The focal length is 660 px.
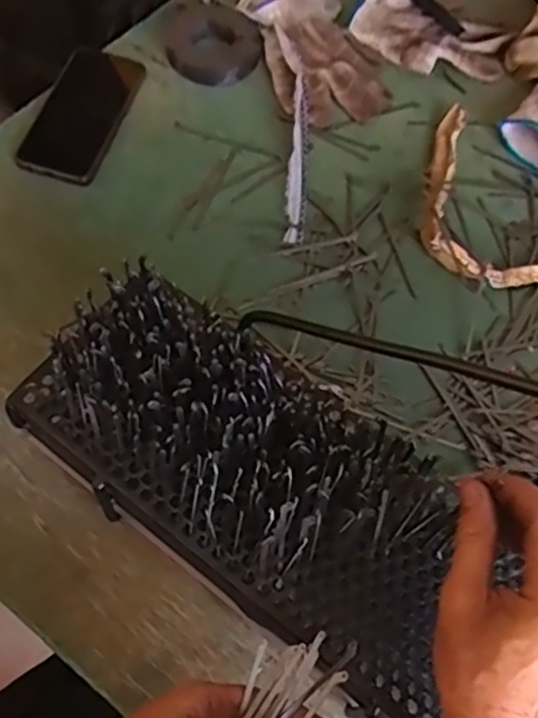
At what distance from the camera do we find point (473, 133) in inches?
28.25

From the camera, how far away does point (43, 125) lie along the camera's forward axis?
0.659 metres

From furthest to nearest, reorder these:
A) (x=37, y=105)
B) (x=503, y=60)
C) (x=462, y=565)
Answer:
(x=503, y=60), (x=37, y=105), (x=462, y=565)

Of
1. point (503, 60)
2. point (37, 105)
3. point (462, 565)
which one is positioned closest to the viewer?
point (462, 565)

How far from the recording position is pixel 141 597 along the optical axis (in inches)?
17.76

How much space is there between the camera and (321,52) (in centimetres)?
75.2

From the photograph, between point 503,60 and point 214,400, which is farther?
point 503,60

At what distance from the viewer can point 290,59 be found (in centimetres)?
72.8

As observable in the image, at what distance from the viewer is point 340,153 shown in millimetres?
693

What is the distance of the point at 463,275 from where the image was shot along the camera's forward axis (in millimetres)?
602

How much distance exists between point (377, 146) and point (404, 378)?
0.266 m

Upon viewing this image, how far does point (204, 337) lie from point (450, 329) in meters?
0.264

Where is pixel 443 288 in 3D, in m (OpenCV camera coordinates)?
(0.156, -0.060, 0.616)

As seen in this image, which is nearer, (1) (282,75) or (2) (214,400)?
(2) (214,400)

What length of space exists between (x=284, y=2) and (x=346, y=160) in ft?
0.713

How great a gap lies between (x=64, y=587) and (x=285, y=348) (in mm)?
263

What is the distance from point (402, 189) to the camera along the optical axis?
0.673m

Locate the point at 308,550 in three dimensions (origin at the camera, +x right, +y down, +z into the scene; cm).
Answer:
(2.4, 11.8, 39.2)

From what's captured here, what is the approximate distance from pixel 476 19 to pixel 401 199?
26.6 centimetres

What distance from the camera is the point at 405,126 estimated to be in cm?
71.6

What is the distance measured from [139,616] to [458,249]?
411 millimetres

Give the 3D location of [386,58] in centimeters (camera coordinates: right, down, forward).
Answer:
(12.3, -31.4, 76.0)

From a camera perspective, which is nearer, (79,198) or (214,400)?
(214,400)
